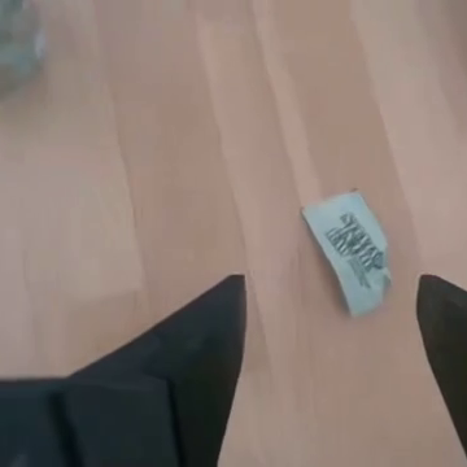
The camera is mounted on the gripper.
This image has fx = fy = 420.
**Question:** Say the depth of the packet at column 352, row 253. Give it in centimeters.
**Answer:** 20.5 centimeters

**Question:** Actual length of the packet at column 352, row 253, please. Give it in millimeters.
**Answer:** 58 millimeters

